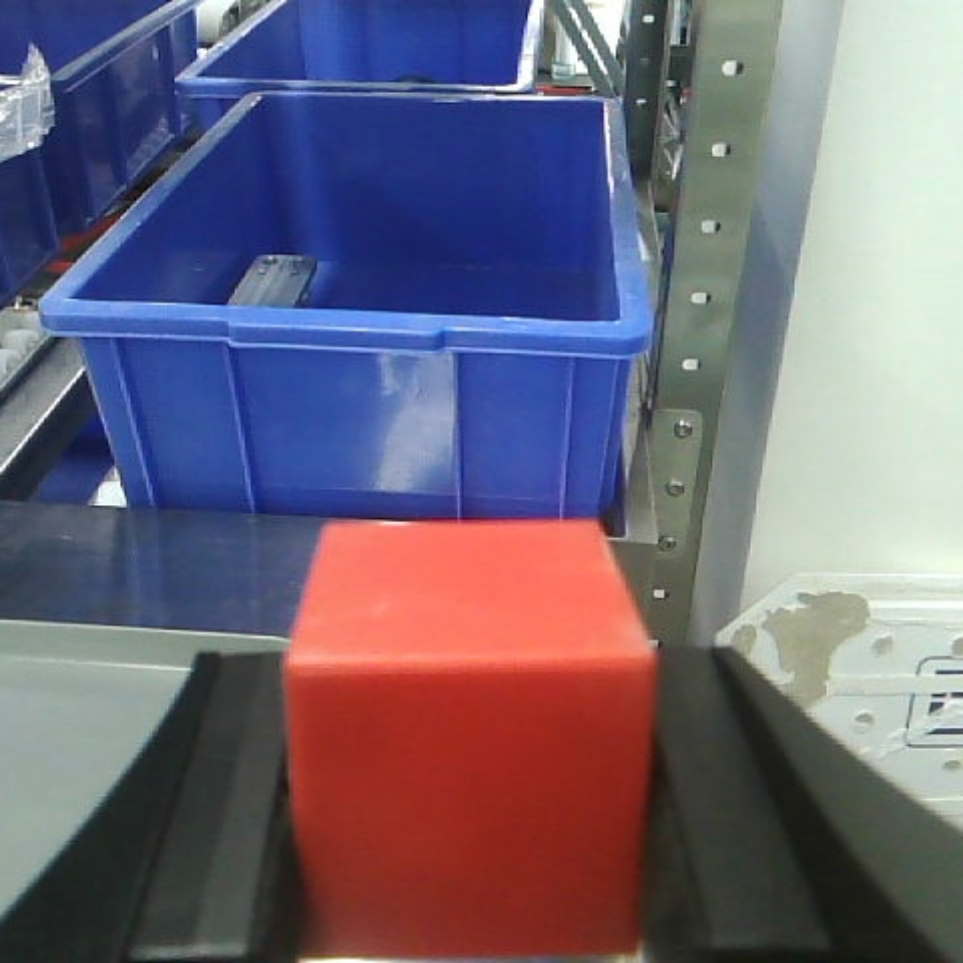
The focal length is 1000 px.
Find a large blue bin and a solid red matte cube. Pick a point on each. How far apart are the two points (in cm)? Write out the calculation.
Large blue bin: at (448, 372), depth ≈ 57.0 cm
Solid red matte cube: at (470, 663), depth ≈ 8.4 cm
Difference in the image plane ≈ 6.3 cm
Depth difference = 57.0 − 8.4 = 48.6 cm
Total distance = √(difference in the image plane² + depth difference²) = √(6.3² + 48.6²) = 49.0 cm
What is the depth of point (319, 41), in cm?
136.0
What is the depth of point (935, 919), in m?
0.063
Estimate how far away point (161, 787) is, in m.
0.088
